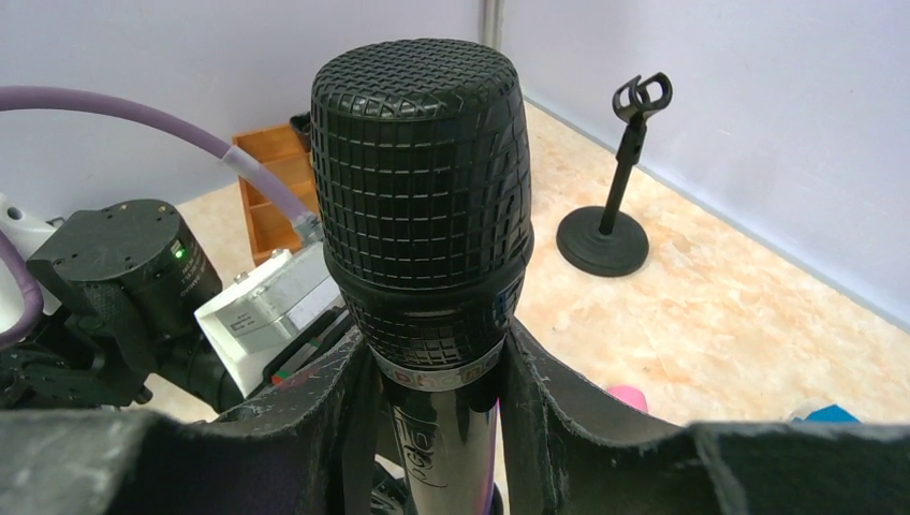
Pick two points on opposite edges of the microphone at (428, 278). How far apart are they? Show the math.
True size ≈ 3.7 cm
Opposite edges: (340, 289), (523, 268)
Size in pixels = √((523 − 340)² + (289 − 268)²) = 184 px
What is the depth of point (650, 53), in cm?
64.0
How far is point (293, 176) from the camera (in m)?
0.641
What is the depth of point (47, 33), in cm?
49.4
